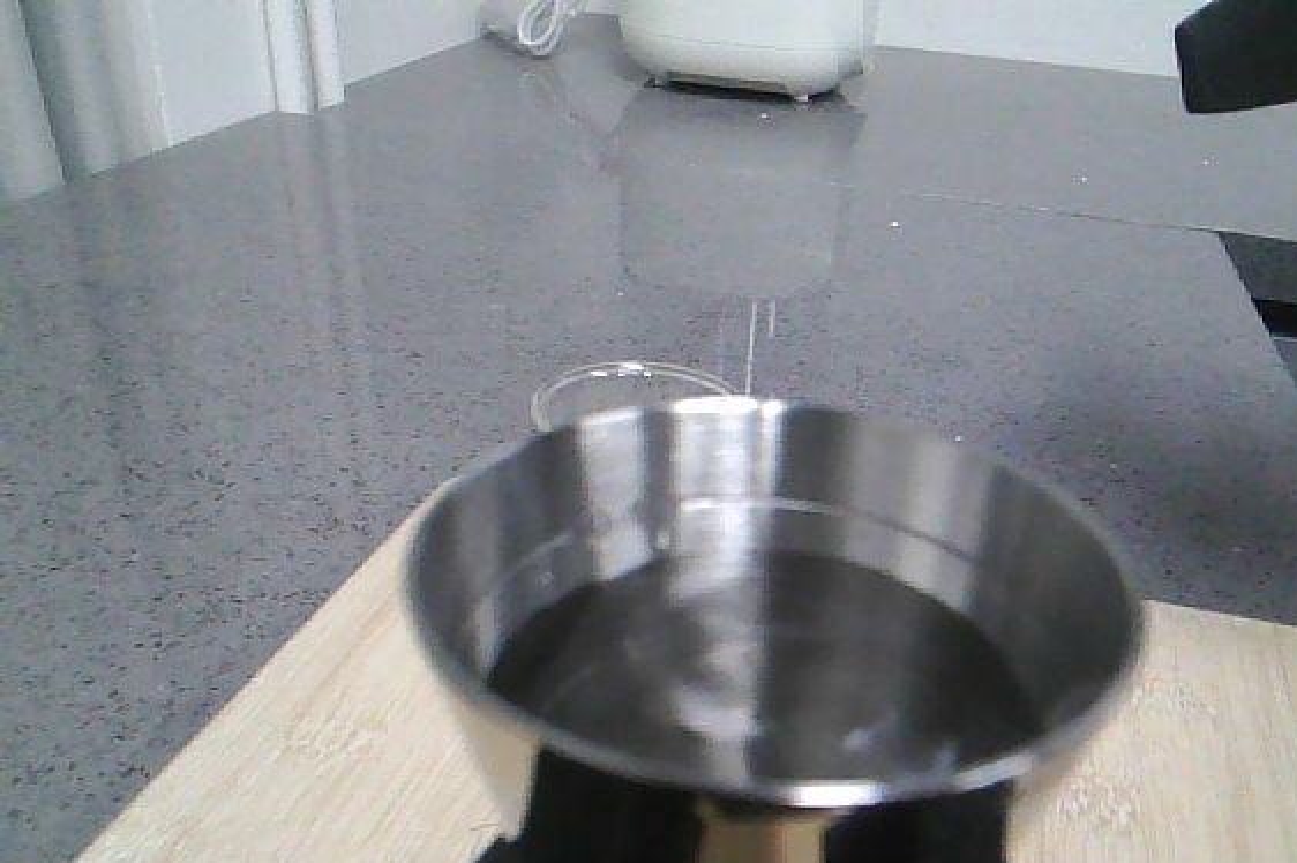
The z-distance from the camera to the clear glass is 44.5 cm.
